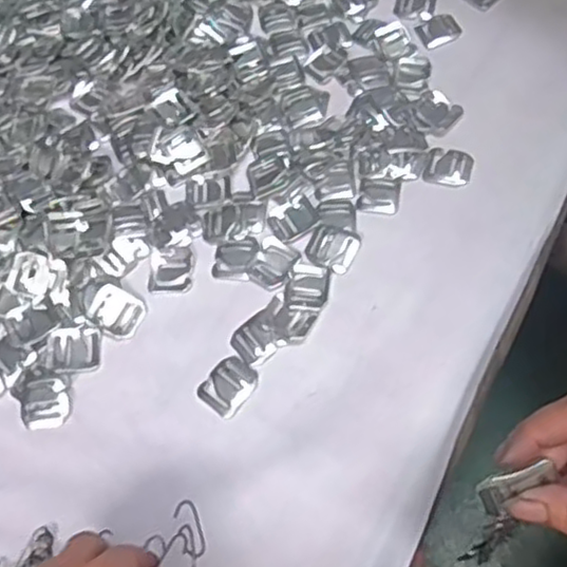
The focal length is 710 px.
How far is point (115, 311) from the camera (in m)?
0.49
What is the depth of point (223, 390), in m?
0.47
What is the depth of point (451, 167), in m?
0.53
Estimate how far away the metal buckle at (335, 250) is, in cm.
50.6
